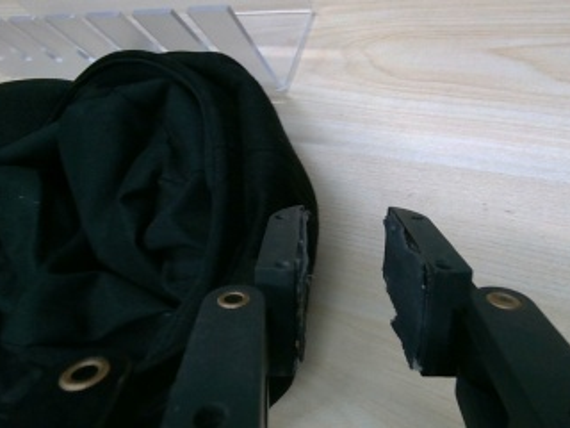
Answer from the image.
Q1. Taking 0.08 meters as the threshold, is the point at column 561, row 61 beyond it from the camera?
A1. Yes.

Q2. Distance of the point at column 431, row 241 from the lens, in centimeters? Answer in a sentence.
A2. Looking through the camera, the point at column 431, row 241 is about 8.3 centimeters away.

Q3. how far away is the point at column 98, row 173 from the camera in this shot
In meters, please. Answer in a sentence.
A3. Along the camera's viewing axis, the point at column 98, row 173 is 0.203 meters out.

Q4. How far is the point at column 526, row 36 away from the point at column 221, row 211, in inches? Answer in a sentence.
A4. The estimated distance from the point at column 221, row 211 to the point at column 526, row 36 is 7.3 inches.

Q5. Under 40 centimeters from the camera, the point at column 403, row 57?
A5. Yes.

